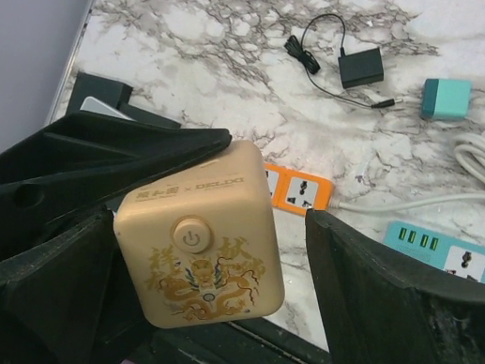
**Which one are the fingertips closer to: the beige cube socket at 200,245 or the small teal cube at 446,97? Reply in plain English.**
The closer one is the beige cube socket.

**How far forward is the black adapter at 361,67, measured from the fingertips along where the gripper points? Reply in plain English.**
0.293 metres more.

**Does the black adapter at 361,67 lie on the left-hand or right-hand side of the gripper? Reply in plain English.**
Hmm, right.

